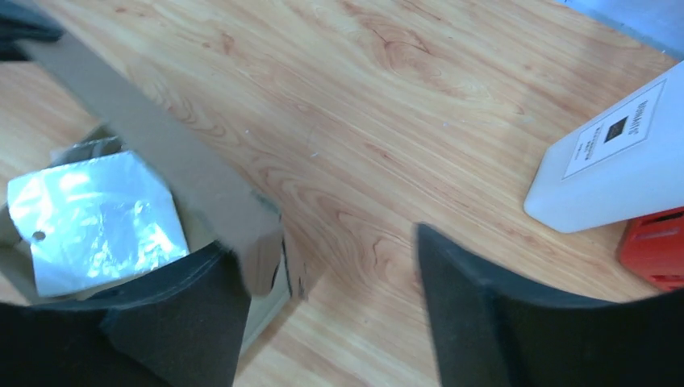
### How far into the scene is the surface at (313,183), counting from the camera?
30.1 centimeters

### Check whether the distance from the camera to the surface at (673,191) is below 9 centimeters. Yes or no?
No

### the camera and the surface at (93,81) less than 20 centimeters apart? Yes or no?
Yes

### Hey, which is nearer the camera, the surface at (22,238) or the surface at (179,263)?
The surface at (179,263)

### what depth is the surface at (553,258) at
29.3 centimeters

